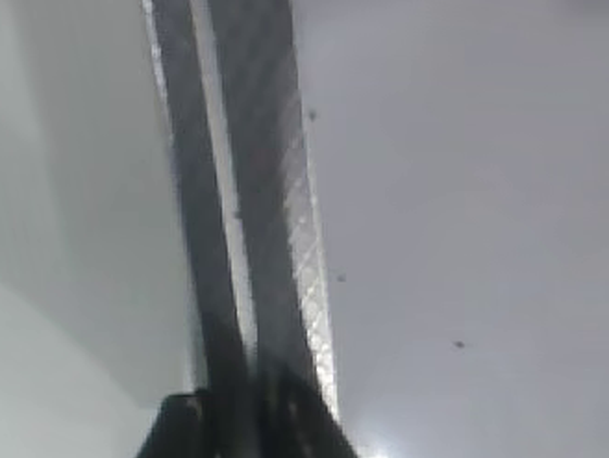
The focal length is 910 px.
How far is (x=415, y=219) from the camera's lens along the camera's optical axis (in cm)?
15.0

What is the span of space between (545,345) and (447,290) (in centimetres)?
2.2

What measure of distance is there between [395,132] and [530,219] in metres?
0.029

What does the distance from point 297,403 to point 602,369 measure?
79mm

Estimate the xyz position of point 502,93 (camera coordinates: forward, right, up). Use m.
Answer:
(0.147, 0.031, 0.021)

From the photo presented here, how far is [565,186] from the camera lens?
0.153m

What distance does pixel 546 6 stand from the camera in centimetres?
14.4

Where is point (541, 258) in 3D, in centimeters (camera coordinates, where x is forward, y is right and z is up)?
(15.8, 4.0, -0.5)

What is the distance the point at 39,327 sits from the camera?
15.2 centimetres

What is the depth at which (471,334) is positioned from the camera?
161mm

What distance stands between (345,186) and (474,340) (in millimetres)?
38

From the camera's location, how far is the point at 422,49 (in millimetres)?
143

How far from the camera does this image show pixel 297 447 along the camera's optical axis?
0.330 ft

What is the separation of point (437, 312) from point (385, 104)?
0.127 feet

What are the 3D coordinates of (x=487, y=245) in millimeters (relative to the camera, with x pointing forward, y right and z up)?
(155, 30, -3)

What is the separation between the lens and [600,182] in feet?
0.505

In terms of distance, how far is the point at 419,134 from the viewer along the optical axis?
0.476 feet
